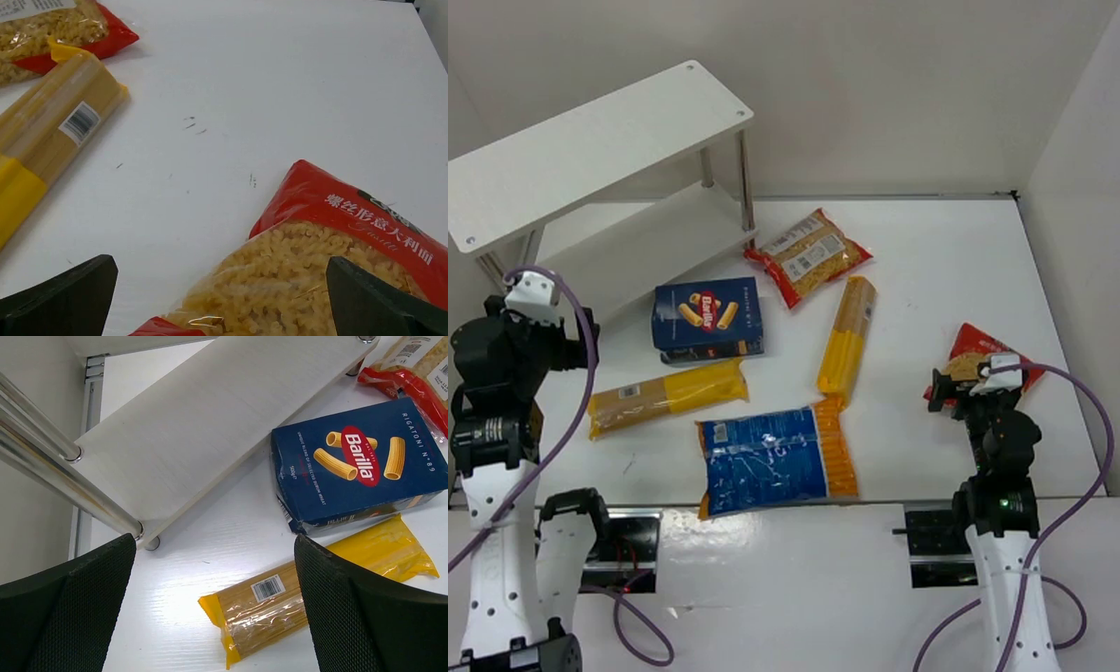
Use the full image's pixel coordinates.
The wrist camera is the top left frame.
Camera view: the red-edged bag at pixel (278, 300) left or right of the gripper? right
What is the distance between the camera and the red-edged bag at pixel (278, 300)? 0.205 m
